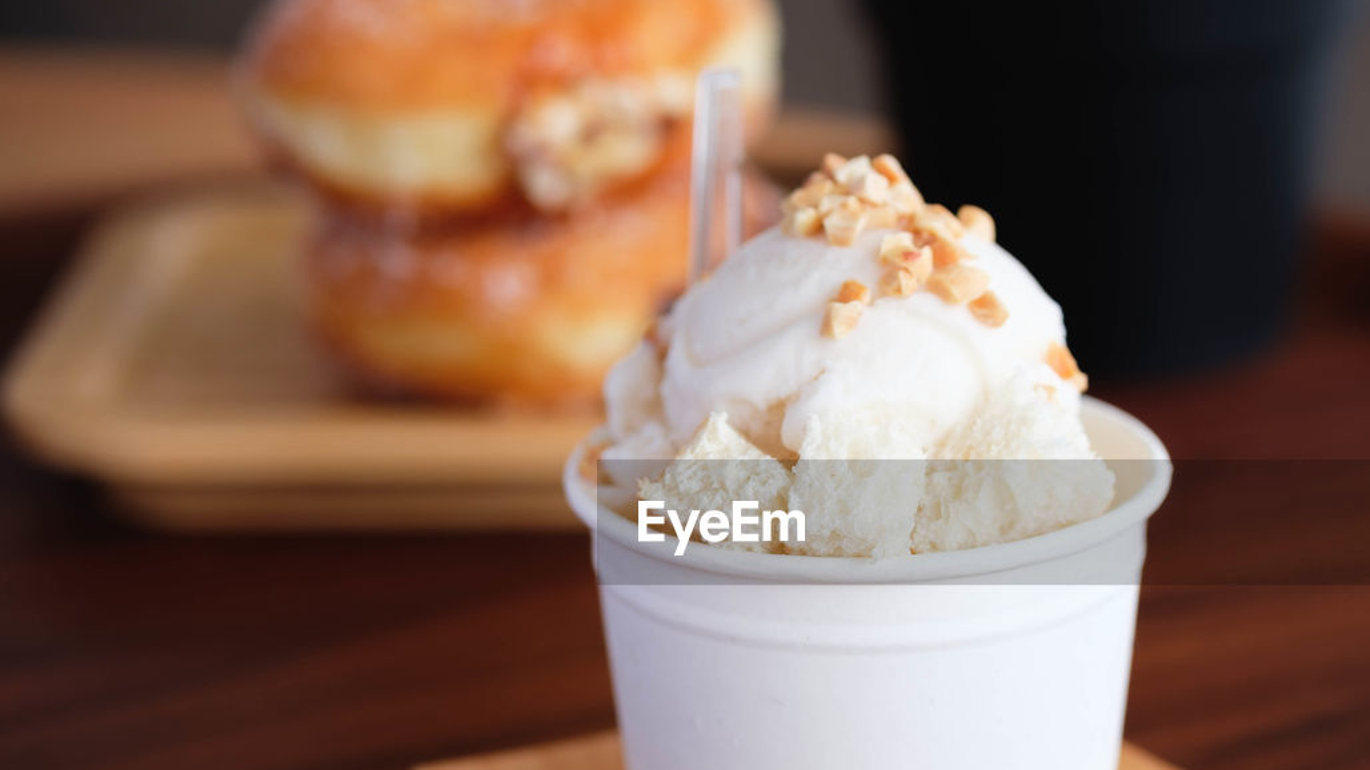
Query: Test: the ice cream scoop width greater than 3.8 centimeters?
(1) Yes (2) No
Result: 1
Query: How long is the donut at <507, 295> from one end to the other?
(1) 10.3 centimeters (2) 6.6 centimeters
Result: 1
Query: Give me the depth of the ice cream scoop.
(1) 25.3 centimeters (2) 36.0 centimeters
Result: 2
